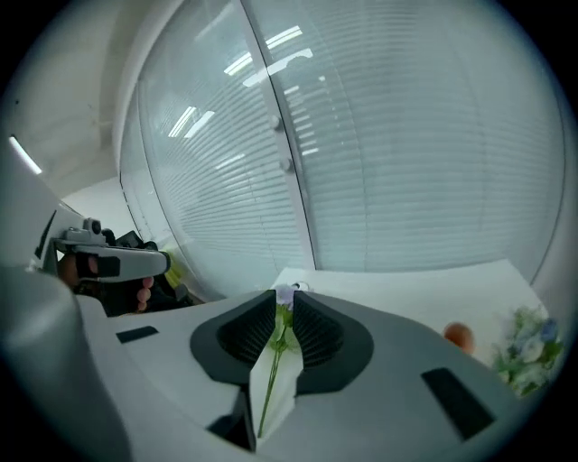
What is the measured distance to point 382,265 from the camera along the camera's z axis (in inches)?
13.78

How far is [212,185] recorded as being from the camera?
1.603 feet

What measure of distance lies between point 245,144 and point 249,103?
4.84 inches

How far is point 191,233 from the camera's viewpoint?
0.738m

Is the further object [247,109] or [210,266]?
[210,266]

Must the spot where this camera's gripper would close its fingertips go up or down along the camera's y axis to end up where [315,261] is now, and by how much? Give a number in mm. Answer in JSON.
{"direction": "down", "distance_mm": 59}

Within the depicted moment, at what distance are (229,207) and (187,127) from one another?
0.406 meters

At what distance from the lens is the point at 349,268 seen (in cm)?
40.1

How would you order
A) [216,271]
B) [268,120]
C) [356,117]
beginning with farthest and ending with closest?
1. [216,271]
2. [268,120]
3. [356,117]

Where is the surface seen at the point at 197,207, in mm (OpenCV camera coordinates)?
(-450, -100, 595)

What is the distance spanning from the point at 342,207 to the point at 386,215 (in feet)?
0.368

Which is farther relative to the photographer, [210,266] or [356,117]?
[210,266]

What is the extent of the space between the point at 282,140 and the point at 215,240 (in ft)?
1.857

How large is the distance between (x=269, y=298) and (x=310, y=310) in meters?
0.032

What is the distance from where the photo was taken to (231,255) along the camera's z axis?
0.635 meters

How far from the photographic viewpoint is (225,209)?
1.687 ft

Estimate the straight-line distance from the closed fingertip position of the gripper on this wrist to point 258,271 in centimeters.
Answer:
52.2

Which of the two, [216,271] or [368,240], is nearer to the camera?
[368,240]

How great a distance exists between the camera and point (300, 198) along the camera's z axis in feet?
1.173

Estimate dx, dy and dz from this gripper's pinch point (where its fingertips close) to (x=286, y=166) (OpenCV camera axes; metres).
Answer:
(0.002, -0.208, 0.223)

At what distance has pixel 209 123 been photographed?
1.215 ft

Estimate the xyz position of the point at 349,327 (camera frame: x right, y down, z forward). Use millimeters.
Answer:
(29, 48, 54)

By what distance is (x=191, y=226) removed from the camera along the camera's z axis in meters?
0.703

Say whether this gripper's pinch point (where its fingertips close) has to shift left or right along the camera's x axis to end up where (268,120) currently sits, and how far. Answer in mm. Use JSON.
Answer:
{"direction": "left", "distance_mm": 45}

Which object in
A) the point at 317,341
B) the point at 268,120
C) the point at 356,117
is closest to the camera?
the point at 317,341

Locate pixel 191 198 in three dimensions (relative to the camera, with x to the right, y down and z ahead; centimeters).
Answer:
(-48.4, -14.2, 59.1)

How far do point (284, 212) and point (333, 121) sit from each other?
27.5 cm
